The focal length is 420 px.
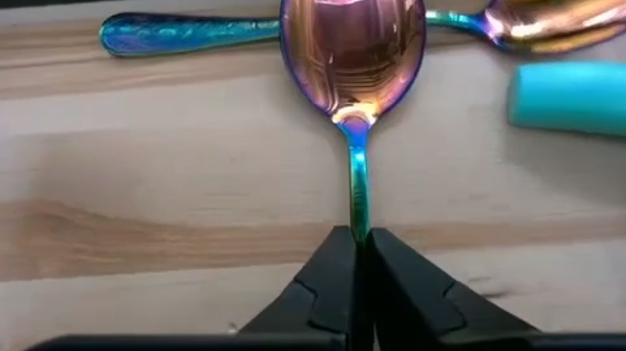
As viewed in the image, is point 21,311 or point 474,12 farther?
point 474,12

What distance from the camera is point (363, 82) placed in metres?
0.114

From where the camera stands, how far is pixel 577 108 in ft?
0.361

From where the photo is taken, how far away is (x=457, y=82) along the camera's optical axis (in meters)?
0.124

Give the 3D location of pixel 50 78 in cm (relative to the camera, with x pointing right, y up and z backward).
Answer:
(-8.0, 3.0, -13.0)

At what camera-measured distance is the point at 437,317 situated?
6.2 cm

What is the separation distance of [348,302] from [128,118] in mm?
91

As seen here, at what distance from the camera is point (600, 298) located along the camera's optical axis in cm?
10.1

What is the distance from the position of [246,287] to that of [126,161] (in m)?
0.050

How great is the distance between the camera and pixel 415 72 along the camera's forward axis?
0.114 metres

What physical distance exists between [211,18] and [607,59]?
122 millimetres

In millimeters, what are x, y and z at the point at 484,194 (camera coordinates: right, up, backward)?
(46, -5, -112)

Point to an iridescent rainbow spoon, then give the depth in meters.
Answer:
(353, 34), 0.112 meters

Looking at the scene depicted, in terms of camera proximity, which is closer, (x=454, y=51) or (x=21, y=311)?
(x=21, y=311)

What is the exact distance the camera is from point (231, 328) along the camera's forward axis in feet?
0.338

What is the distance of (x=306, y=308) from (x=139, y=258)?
0.063 m

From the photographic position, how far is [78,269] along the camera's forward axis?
0.110m
